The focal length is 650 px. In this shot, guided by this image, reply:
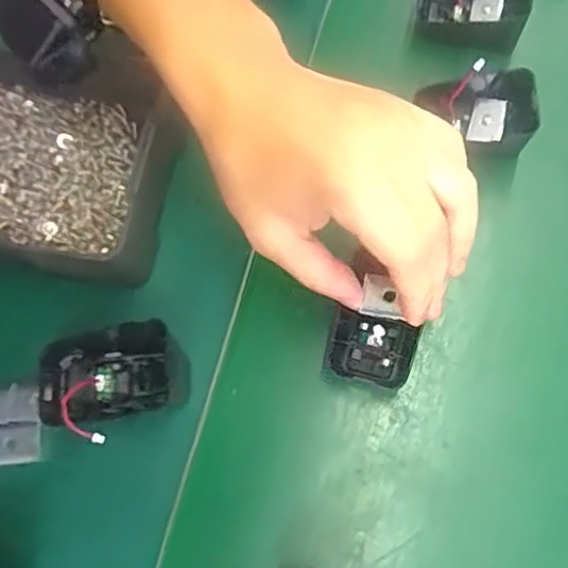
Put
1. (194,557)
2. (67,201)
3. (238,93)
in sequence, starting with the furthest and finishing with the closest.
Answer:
(67,201), (194,557), (238,93)

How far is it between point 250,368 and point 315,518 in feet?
0.284

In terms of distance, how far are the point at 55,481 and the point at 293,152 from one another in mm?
214

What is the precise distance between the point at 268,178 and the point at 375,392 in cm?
14.1

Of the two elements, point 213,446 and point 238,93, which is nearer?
point 238,93

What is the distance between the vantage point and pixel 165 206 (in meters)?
0.384

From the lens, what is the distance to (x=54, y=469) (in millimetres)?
344

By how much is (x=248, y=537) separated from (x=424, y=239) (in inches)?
7.02

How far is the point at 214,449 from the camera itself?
342 mm

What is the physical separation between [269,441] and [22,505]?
126 mm

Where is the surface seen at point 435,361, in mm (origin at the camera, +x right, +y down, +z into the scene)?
(85, 43, 344)

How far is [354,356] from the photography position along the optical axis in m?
0.341

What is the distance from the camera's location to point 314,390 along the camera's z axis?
0.349 metres

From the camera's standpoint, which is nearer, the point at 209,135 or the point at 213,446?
the point at 209,135

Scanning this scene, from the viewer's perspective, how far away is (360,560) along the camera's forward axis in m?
0.315

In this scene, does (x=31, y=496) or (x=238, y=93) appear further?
(x=31, y=496)

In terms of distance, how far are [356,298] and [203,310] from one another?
0.099m

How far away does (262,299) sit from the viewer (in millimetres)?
364

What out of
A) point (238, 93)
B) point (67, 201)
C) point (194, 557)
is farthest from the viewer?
point (67, 201)

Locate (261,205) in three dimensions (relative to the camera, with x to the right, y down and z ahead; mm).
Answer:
(-7, -31, 273)

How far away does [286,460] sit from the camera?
33.7 cm

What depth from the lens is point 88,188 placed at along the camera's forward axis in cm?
37.7

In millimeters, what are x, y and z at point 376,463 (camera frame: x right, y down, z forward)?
(50, 95, 330)
